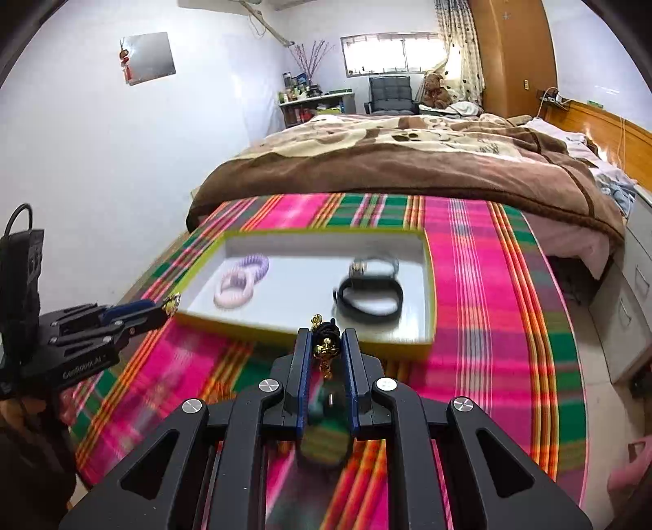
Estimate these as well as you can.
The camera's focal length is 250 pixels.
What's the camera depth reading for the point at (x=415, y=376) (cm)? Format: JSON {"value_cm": 17.9}
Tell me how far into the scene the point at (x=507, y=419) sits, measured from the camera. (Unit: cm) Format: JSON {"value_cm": 12.9}
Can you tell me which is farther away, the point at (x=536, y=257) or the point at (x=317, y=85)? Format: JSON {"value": "point at (x=317, y=85)"}
